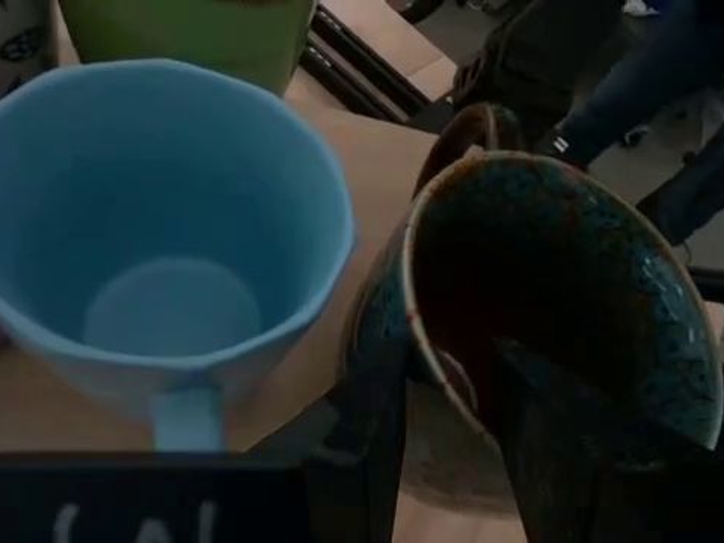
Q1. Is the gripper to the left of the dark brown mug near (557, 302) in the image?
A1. Yes.

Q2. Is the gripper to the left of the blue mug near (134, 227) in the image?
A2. No.

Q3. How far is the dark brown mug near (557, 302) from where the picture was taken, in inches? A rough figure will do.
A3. 7

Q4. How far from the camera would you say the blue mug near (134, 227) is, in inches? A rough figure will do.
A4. 7

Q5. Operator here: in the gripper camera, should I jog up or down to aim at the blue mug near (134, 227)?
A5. up

